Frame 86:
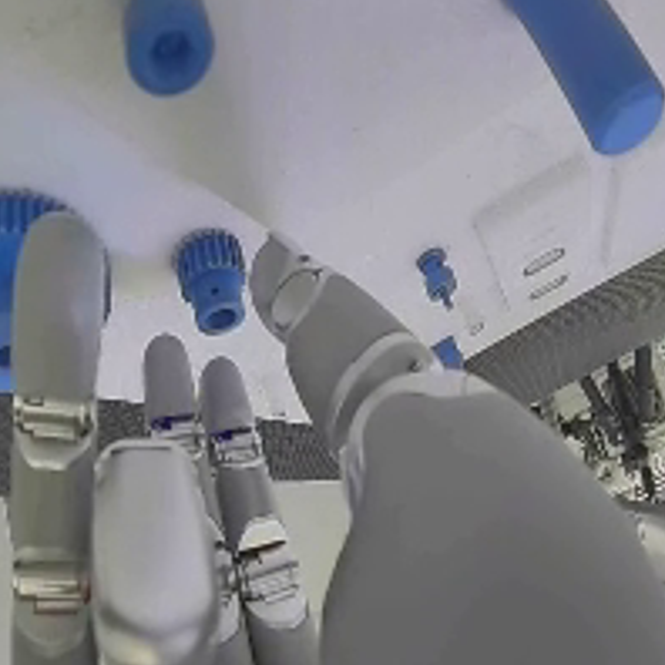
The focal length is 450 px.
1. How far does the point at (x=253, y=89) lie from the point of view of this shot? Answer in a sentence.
Its depth is about 10.5 cm.
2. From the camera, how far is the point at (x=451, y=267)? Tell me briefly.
Maybe 22.1 cm.
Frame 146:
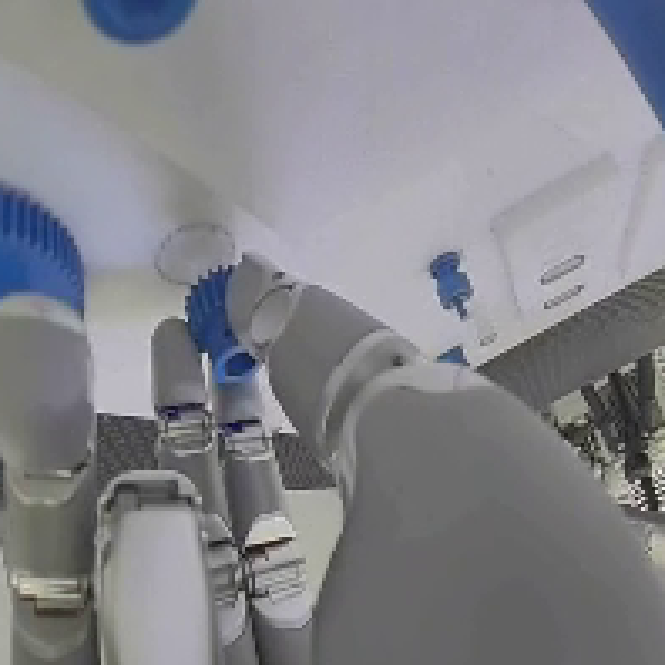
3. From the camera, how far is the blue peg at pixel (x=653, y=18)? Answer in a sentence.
It's 5.8 cm away.
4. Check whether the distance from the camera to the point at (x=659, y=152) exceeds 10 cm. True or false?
True
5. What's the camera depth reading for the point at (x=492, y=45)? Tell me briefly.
Roughly 9.6 cm from the viewpoint.
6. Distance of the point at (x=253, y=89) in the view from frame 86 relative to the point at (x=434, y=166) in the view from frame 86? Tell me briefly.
Around 7.5 cm, point to point.
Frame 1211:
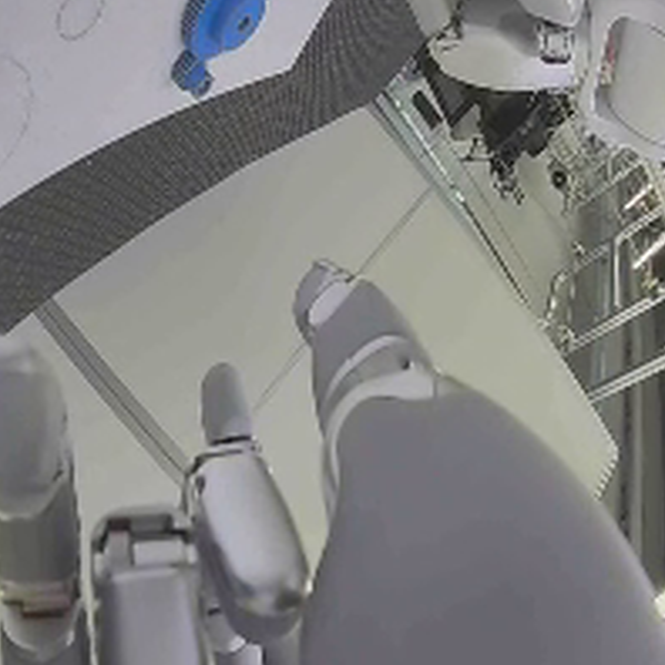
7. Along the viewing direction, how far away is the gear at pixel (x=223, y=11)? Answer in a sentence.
The depth is 25.3 cm.
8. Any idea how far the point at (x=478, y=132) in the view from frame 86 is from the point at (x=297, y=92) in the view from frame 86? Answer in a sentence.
My estimate is 7.0 cm.
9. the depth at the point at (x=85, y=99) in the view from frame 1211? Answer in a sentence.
I'd estimate 23.4 cm.
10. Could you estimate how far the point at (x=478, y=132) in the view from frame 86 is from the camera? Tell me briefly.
Looks like 14.9 cm.
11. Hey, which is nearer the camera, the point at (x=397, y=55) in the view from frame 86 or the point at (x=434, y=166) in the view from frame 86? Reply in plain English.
Should be the point at (x=397, y=55) in the view from frame 86.
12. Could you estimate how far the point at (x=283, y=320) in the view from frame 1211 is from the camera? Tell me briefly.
Roughly 107.3 cm.
